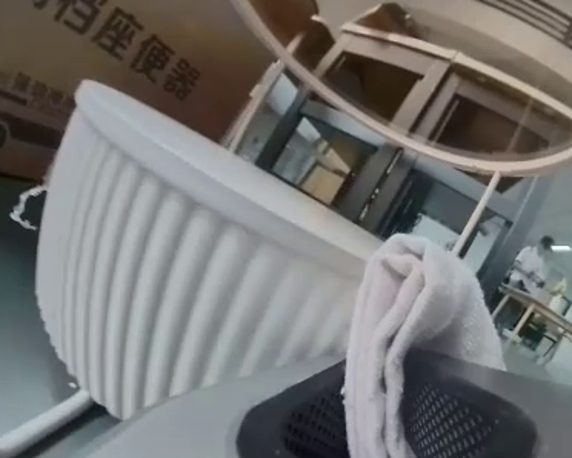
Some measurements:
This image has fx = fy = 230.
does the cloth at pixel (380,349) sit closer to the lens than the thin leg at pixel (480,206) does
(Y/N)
Y

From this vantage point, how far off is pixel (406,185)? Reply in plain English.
Estimated at 54.1 centimeters.

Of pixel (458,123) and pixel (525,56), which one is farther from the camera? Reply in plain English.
Pixel (525,56) is deeper.

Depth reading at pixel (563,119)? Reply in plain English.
Maybe 28.9 centimeters.

